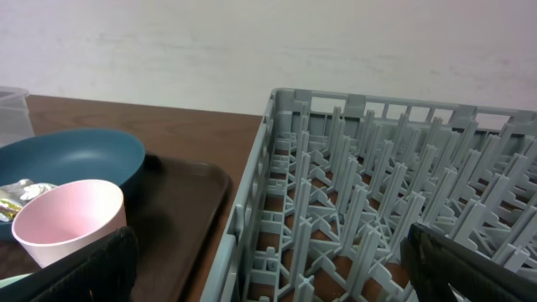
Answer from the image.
Guess how far the pink cup seen at (75, 214) is from the lens. (Unit: millimeters) Use a full sentence. -> Measured from the camera, the pink cup seen at (75, 214) is 244 millimetres away.
Relative to the hand, does the brown serving tray seen at (172, 206) fall on the left or right? Use a full sentence. -> In this image, the brown serving tray seen at (172, 206) sits on the gripper's left.
What's the approach-axis offset to the brown serving tray seen at (172, 206) from the fingertips, in millimeters? Use a full sentence. -> Measured along the approach axis, the fingertips are short of the brown serving tray seen at (172, 206) by 215 millimetres.
How far must the arm move sideways so the gripper is aligned with the pink cup seen at (75, 214), in millimeters? Use a full sentence. -> Measured sideways from the fingers, the position of the pink cup seen at (75, 214) is 173 millimetres to the left.
